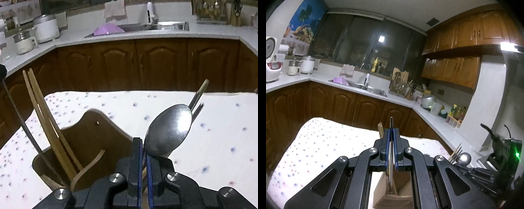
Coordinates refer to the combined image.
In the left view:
Looking at this photo, would you say the point at column 56, row 142 is nearer to the camera than the spoon located at column 169, row 129? Return JSON.
Answer: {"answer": false}
Q: distance between the point at column 77, row 31 and the spoon located at column 169, row 129, in mm? Return JSON.
Answer: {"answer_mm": 1892}
For the log: distance between the point at column 35, row 103 and the point at column 56, row 142, in mm? Return JSON.
Answer: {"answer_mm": 57}
Who is nearer to the camera, the point at column 212, row 88 or the point at column 77, row 31? Return JSON.
Answer: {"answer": "point at column 212, row 88"}
